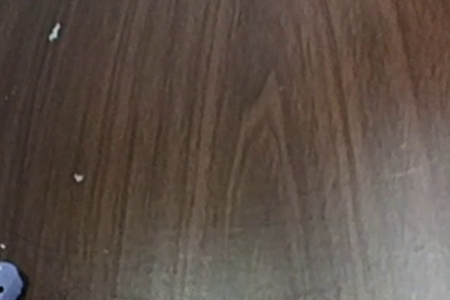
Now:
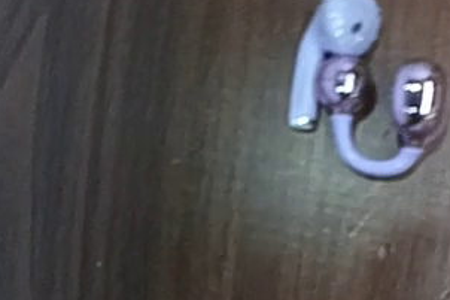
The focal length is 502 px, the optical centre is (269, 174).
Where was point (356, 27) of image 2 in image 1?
[0, 290]
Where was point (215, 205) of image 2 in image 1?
out of view
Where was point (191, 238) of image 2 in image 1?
out of view
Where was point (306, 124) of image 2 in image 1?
out of view
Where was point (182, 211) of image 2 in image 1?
out of view
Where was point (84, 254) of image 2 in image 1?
out of view
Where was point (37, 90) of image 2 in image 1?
out of view
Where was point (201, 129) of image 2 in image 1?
out of view
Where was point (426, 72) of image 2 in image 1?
out of view
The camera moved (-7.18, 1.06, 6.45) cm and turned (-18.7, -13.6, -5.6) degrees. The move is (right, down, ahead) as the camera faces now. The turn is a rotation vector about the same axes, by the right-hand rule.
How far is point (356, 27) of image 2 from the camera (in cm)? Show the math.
Same point in image 1: (0, 290)
Lens distortion: too large to triangulate
Depth by eye ~ 10.5 cm
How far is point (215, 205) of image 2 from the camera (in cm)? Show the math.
Same point in image 1: out of view, so can't triangulate
Depth by eye ~ 11.9 cm
